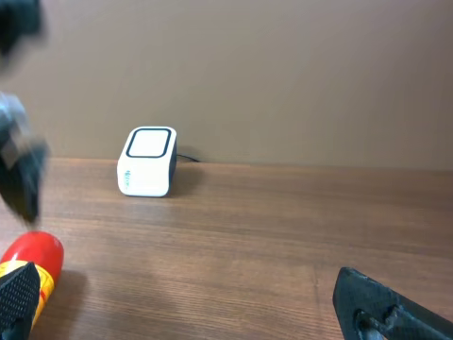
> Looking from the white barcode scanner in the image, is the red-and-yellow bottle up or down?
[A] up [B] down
[B]
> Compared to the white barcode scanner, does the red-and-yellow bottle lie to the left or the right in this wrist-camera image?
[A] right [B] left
[B]
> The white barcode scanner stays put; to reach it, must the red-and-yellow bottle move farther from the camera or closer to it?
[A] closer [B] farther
[B]
